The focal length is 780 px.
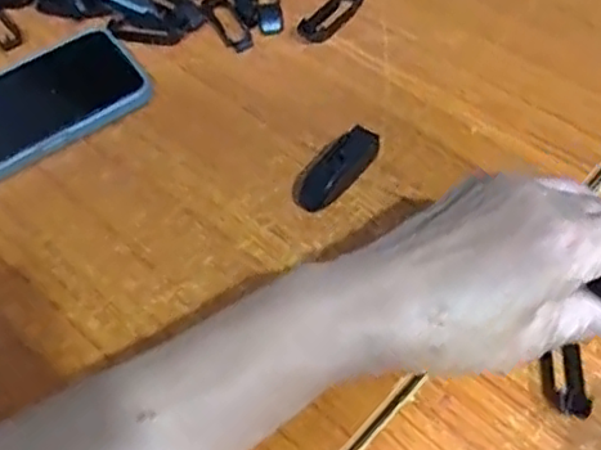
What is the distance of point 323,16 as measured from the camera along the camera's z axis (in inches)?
20.01

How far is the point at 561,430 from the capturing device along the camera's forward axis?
33.1 centimetres

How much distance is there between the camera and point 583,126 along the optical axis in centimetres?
44.1

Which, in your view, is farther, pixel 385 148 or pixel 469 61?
pixel 469 61

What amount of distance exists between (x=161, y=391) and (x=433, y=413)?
0.396 ft

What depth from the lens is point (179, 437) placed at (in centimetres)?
29.5

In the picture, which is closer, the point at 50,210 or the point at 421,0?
the point at 50,210

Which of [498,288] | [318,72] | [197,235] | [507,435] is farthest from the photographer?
[318,72]

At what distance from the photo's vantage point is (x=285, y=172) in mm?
436

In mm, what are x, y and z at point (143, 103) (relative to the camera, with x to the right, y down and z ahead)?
(-95, -74, 479)

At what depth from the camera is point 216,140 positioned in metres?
0.465

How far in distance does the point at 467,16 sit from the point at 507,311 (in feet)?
0.907

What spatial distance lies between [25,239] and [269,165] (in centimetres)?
13.8

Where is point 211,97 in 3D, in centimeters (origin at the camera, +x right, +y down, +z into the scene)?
(-5.5, -8.0, 48.9)

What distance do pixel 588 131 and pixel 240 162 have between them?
0.199 meters

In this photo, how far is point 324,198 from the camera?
1.365ft

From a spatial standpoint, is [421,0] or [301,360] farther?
[421,0]

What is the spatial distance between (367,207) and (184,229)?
98 millimetres

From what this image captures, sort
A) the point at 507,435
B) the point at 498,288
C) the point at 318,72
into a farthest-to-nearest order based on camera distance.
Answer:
the point at 318,72, the point at 507,435, the point at 498,288

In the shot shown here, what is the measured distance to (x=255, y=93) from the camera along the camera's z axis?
1.594 feet

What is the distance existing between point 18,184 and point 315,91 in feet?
0.590

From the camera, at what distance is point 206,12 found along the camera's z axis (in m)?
0.521

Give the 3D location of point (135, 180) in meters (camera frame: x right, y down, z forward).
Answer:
(-0.095, -0.026, 0.455)
